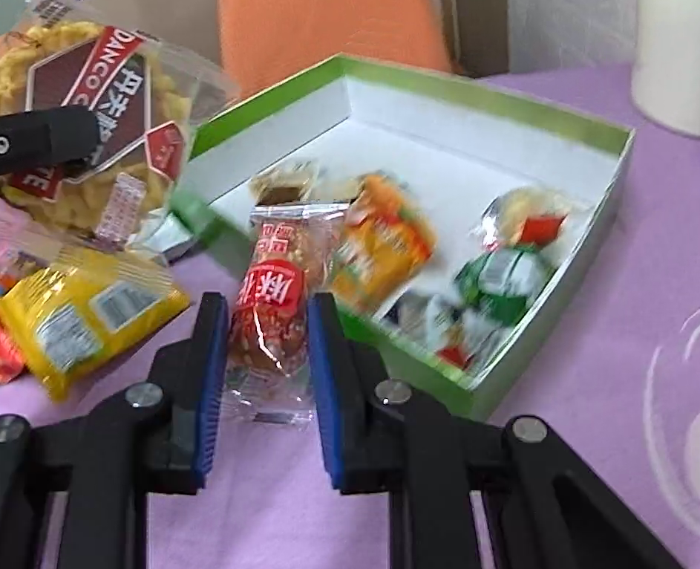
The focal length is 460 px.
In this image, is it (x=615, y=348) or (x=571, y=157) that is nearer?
(x=615, y=348)

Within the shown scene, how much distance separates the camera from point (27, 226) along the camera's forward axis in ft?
0.388

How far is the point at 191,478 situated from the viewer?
6.9cm

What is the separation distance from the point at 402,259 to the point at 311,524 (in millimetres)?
150

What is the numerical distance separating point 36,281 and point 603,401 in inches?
13.13

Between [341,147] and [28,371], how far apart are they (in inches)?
12.38

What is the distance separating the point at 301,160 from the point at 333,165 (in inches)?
1.23

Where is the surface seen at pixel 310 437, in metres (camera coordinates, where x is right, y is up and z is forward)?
(-0.017, -0.076, 0.217)

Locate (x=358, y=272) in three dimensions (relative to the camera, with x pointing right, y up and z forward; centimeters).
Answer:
(0.5, 0.6, 25.6)

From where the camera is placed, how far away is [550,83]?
42.5cm

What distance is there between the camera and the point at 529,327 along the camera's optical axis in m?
0.171

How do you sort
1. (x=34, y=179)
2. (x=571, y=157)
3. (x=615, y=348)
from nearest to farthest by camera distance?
(x=34, y=179) < (x=615, y=348) < (x=571, y=157)

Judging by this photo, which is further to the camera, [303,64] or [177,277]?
[303,64]

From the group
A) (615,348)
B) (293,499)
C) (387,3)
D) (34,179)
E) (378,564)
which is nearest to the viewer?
(34,179)

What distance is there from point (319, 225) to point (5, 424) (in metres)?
0.104

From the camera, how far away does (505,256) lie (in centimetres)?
22.9

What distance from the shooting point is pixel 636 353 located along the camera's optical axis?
21.7 centimetres

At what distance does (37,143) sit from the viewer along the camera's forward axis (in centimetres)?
10.3

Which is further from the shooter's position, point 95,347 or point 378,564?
point 95,347

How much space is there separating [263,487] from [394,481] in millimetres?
150

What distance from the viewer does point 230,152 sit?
349 mm

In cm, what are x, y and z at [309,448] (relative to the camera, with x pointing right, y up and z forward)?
(-1.6, -8.1, 21.3)

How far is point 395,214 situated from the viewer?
27.3 centimetres
